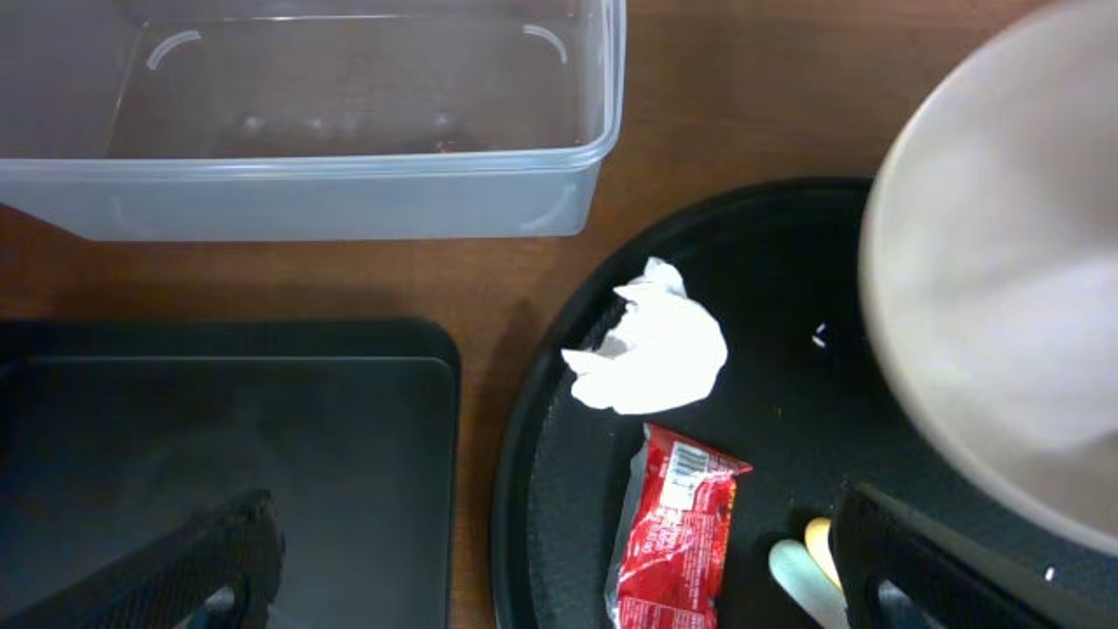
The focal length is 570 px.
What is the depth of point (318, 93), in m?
0.359
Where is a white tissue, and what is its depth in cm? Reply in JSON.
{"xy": [650, 373], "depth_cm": 25.6}
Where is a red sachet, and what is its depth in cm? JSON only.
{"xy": [673, 530], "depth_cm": 26.2}
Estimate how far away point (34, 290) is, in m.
0.320
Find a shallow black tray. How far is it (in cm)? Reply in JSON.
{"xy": [168, 416], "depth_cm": 29.4}
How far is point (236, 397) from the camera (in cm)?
29.7
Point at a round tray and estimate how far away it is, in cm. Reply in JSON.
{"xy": [800, 413], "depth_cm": 29.2}
